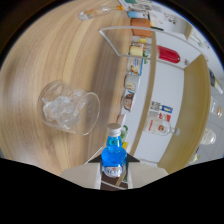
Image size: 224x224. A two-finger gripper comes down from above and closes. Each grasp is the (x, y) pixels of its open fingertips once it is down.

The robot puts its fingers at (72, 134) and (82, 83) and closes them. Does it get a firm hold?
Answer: Yes

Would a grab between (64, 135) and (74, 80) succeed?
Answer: Yes

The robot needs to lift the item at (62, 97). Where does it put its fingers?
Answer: [[62, 136], [79, 82]]

